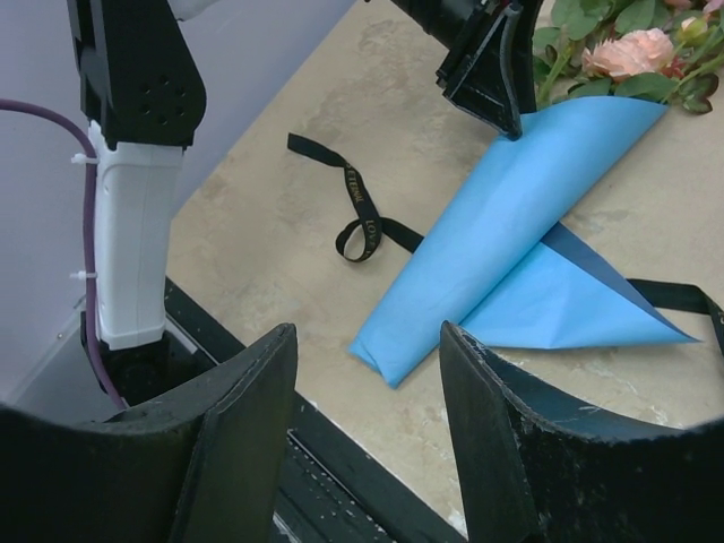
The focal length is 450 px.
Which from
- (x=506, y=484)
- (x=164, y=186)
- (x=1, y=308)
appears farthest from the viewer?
(x=1, y=308)

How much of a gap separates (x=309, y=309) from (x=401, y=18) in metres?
0.50

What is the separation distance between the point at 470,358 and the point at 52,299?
2.416 ft

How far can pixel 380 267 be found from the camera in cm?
51.9

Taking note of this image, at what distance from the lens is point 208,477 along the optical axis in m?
0.07

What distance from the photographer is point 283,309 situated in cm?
54.5

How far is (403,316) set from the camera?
17.50 inches

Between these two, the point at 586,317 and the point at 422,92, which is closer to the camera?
the point at 586,317

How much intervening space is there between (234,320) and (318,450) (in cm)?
20.5

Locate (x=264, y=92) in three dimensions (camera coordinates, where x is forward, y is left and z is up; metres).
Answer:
(0.749, 0.181, 0.315)

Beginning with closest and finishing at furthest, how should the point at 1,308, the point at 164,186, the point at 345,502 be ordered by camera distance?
the point at 164,186 < the point at 345,502 < the point at 1,308

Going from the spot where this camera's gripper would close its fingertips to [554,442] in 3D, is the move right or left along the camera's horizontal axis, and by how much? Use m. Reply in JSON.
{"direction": "right", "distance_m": 0.024}

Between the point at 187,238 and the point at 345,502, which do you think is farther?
the point at 187,238

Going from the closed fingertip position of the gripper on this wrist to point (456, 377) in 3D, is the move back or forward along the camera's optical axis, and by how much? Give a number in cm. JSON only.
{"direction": "back", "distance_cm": 3.2}

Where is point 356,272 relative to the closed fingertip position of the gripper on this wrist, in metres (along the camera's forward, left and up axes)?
(0.378, 0.016, 0.026)

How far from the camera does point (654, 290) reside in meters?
0.40

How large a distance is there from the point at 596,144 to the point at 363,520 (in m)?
0.42

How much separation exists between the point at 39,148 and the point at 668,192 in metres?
0.73

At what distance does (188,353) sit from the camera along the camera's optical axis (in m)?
0.56

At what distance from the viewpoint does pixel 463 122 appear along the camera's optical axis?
567 millimetres

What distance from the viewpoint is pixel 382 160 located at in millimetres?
590

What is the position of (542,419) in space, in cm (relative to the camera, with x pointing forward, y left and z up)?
(6.9, -2.7, -2.2)

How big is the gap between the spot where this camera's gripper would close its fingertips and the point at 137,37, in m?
0.26

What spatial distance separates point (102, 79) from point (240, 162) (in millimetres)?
410

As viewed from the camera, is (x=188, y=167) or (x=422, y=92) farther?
(x=188, y=167)

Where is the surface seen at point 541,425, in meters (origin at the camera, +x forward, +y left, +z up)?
(0.063, -0.024, -0.021)

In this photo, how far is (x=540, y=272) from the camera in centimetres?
42.9
